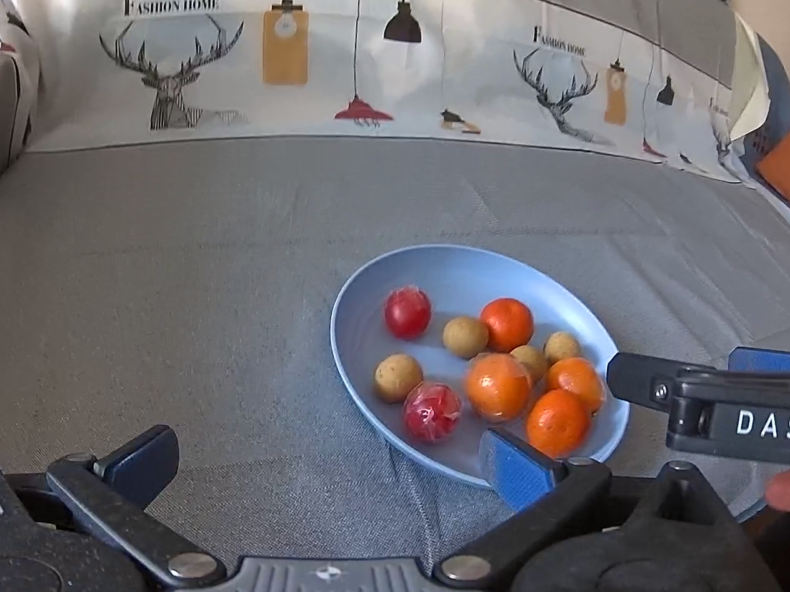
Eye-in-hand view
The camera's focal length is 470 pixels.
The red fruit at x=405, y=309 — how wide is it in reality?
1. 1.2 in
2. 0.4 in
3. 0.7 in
1

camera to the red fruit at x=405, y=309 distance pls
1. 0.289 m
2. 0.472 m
1

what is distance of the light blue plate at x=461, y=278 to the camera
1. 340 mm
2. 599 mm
1

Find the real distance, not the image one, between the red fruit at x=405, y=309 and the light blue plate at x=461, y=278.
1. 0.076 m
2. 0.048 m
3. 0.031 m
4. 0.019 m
1

